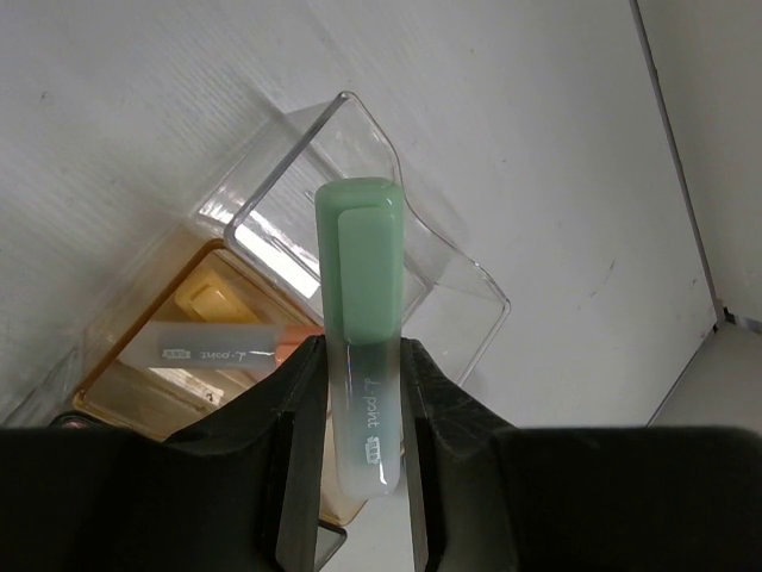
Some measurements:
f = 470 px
0.4 in wide hole, the green marker pass or not
Yes or no?
=> No.
Need depth of the green marker from the camera. Give it in inches. Roughly is fine.
=> 4 in.
